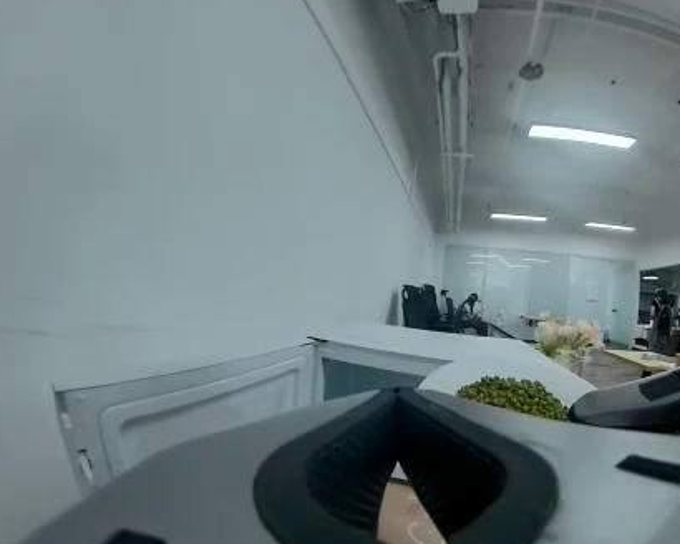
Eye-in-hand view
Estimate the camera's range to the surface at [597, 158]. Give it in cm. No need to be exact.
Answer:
238 centimetres or so.
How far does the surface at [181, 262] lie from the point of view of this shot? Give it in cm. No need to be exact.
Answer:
The depth is 54 centimetres.
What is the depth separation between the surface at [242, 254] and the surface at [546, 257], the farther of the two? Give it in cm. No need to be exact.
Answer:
By about 348 centimetres.
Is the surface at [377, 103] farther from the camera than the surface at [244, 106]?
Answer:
yes
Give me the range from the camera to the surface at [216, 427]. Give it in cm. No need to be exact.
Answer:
The surface at [216, 427] sits about 27 centimetres away.
